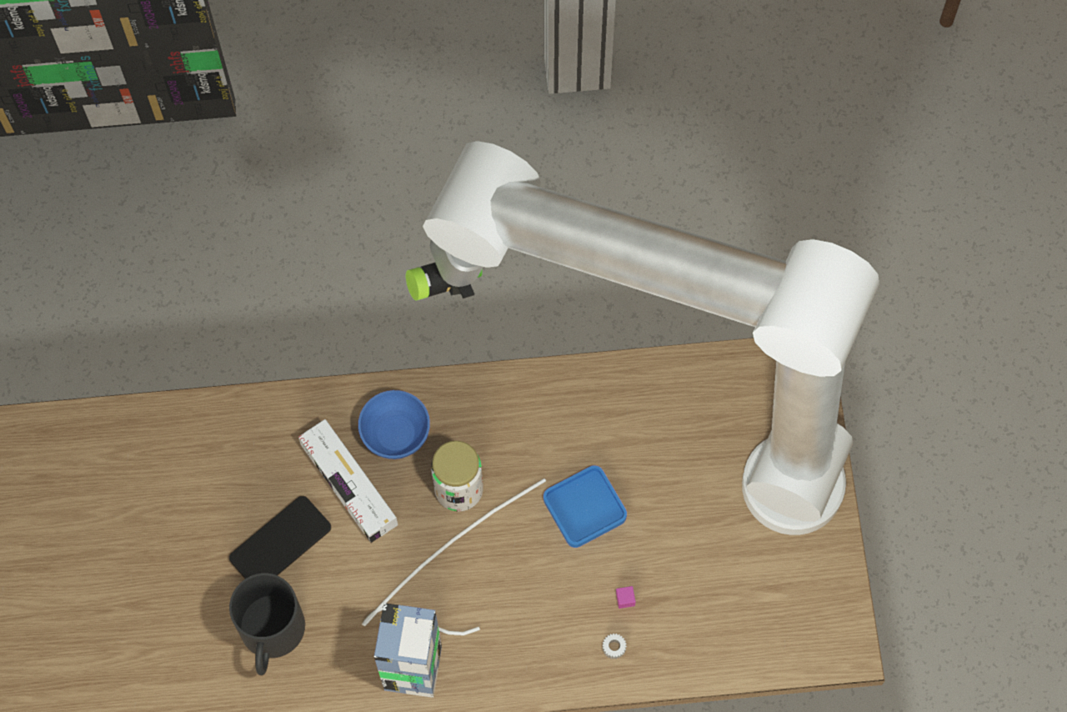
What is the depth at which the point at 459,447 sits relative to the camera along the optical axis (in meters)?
2.996

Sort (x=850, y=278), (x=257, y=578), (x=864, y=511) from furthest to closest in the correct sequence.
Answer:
(x=864, y=511) > (x=257, y=578) > (x=850, y=278)

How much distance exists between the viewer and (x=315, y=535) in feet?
10.069

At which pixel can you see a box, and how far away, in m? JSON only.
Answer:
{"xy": [408, 649], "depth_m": 2.815}

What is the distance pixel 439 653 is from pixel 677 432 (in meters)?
0.470

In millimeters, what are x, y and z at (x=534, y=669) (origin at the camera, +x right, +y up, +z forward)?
(2, -432, 3006)

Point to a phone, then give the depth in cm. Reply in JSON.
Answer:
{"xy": [281, 539], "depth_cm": 306.7}

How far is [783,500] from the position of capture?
298.4cm

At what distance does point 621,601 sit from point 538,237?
603mm

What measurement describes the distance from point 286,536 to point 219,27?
5.408ft

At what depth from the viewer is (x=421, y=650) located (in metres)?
2.814

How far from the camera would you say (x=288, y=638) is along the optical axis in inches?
116.45

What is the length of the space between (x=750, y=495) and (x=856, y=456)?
3.451ft

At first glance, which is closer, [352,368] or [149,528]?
[149,528]

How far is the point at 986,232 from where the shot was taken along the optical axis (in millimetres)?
4235

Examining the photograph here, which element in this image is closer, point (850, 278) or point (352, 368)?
point (850, 278)

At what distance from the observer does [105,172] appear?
429.1 cm

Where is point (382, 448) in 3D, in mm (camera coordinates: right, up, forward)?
(-216, -133, 3115)

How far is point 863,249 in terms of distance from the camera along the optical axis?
4222 millimetres
